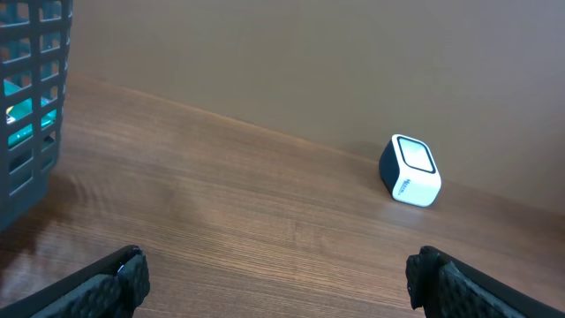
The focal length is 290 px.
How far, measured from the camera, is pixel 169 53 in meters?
0.559

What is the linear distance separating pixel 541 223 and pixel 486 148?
0.719ft

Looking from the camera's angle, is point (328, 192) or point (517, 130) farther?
point (517, 130)

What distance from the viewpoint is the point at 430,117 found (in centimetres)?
61.6

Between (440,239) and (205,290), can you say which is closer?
(205,290)

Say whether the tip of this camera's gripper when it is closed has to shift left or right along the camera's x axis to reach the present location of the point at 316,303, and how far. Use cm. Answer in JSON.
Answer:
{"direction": "right", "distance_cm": 3.5}

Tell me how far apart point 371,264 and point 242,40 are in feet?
1.468

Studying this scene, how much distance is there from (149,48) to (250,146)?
277 millimetres

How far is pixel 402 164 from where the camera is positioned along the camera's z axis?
1.720ft

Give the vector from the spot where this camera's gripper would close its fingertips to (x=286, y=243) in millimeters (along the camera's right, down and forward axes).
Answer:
(5, 69, 259)

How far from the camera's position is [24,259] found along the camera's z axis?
9.46 inches

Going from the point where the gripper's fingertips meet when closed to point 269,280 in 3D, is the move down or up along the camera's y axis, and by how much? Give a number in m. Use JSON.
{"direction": "down", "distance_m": 0.093}

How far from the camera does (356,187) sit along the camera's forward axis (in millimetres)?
528

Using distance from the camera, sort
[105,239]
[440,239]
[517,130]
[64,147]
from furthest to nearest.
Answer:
[517,130]
[440,239]
[64,147]
[105,239]

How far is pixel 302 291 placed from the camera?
30.2 cm

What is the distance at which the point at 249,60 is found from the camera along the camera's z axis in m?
0.564

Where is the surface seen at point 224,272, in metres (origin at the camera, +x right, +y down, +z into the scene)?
(-0.060, 0.115, 0.291)

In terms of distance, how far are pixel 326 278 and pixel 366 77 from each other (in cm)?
41.1

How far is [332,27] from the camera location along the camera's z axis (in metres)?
0.533

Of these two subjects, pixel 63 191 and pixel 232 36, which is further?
pixel 232 36

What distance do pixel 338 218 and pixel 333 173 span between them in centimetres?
13.2

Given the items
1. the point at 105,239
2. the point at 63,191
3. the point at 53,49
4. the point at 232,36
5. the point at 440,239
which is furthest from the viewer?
the point at 232,36

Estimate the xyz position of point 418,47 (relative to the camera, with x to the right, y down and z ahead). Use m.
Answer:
(0.259, -0.216, 0.547)

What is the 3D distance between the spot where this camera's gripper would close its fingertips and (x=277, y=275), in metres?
0.232

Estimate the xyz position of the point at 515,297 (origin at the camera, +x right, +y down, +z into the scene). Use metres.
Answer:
(0.050, 0.029, 0.061)

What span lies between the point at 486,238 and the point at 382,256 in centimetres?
27.0

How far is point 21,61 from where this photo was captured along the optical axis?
20.5 cm
